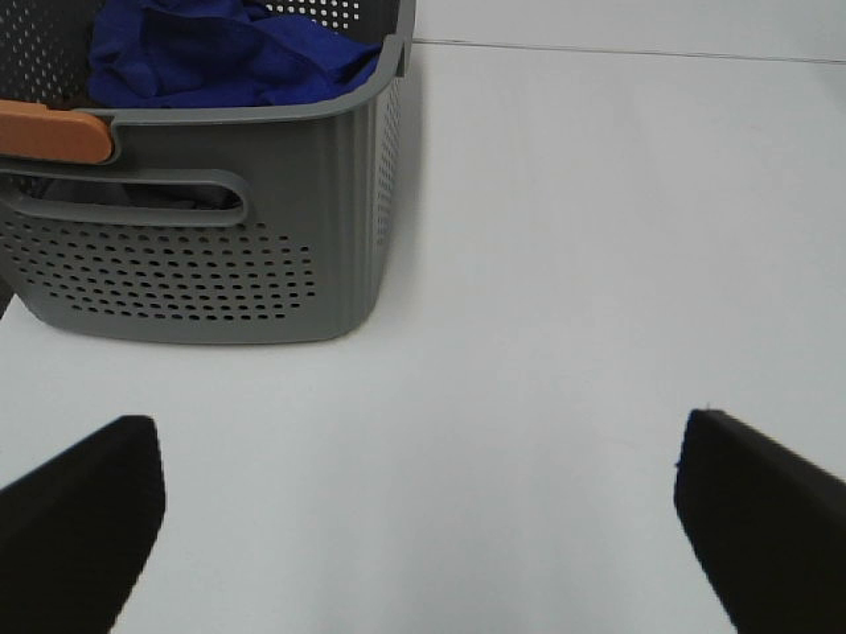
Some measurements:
Check whether the grey perforated basket at x=198, y=264 lies right of the TCP. Reply YES or NO.
NO

Check whether the towel at x=218, y=53 lies right of the TCP. Reply YES or NO.
NO

distance from camera to the towel at x=218, y=53? Tell me briefly.
I'd say 18.7 inches.

